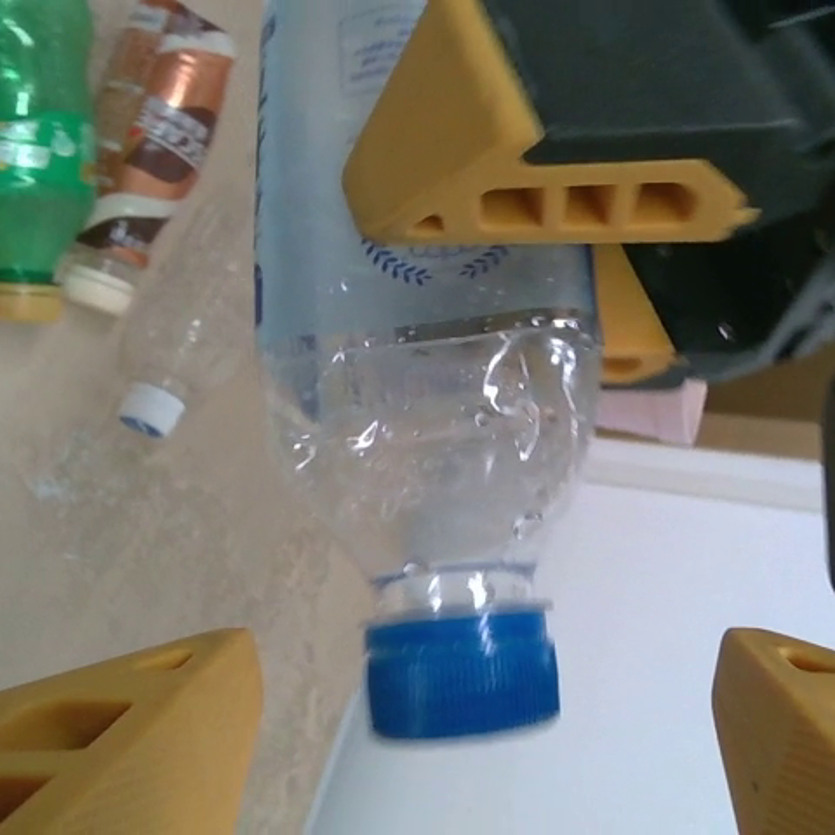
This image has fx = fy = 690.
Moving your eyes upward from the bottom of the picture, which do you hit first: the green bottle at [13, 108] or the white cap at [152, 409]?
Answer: the white cap
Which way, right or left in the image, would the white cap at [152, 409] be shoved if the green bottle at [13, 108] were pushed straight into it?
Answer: right
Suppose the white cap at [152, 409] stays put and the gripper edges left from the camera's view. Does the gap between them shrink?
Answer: yes
